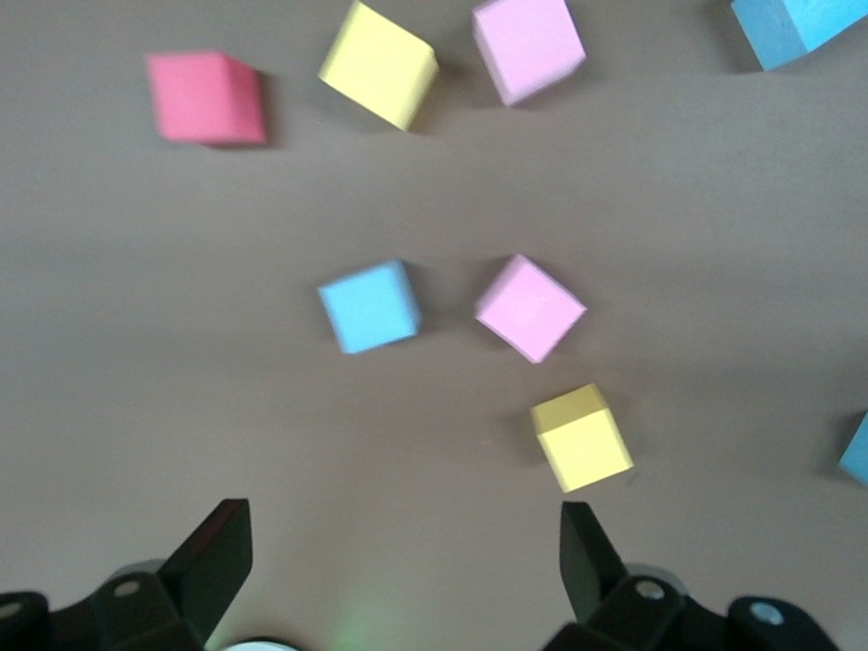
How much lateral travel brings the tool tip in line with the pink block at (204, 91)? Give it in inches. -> 6.8 in left
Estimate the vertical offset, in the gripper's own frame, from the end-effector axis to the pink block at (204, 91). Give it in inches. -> 8.9 in up
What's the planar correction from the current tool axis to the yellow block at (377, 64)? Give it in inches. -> 1.4 in left and 9.4 in up
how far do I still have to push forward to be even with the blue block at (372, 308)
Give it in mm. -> About 279 mm
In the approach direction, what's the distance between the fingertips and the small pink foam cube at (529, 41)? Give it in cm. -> About 24.0 cm
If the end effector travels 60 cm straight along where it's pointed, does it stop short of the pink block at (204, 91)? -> No
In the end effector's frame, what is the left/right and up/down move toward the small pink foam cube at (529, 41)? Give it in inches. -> 3.0 in right and 10.0 in up
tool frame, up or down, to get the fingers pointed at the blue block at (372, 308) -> Up
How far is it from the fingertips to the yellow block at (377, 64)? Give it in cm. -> About 34.5 cm
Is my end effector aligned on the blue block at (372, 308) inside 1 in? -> No
